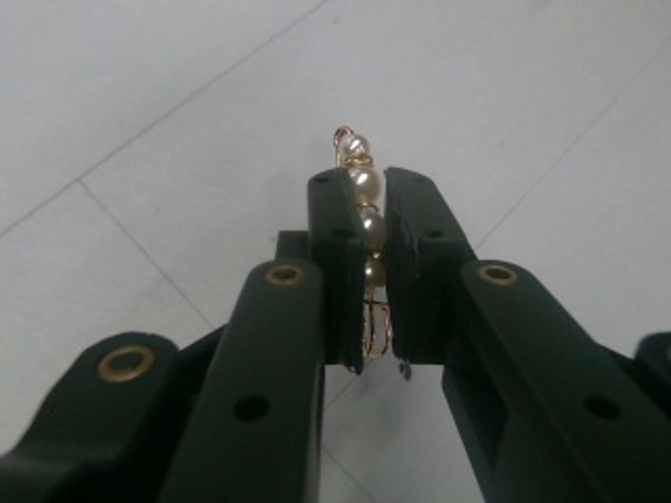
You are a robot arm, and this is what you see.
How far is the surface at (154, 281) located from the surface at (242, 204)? 3.2 centimeters
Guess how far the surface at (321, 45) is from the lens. 14.7 centimeters
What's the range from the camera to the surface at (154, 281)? 12.1 centimeters
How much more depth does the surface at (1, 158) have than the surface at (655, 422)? 7.7 centimeters
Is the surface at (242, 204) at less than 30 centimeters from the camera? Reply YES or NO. YES
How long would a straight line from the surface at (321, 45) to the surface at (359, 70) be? 1.5 centimeters
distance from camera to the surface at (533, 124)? 14.3 centimeters
